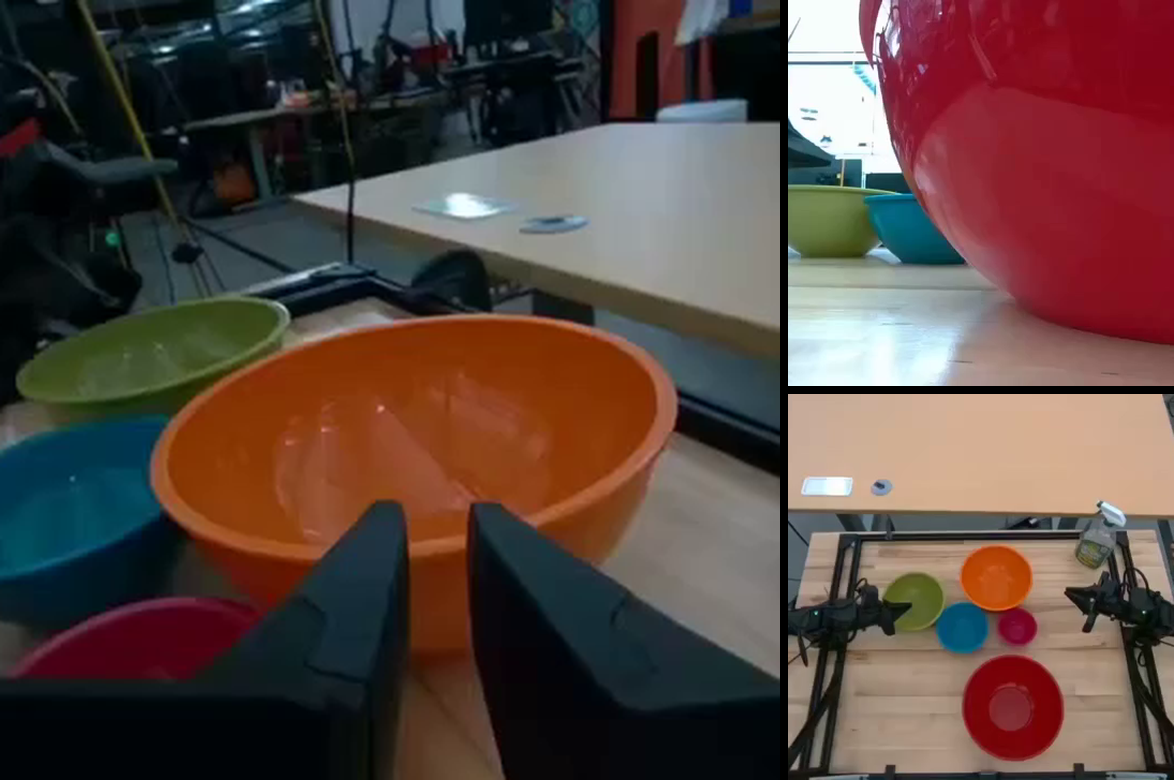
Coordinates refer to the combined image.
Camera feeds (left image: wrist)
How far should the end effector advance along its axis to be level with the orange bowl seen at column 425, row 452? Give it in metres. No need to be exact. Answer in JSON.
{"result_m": 0.25}
